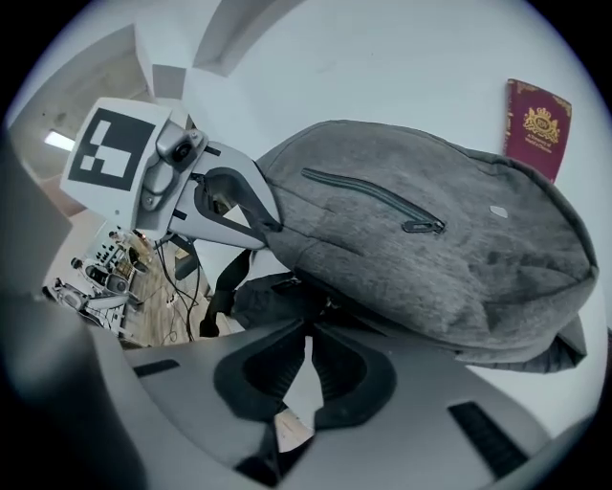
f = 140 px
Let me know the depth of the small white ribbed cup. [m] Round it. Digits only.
No small white ribbed cup visible

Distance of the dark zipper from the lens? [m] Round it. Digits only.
0.14

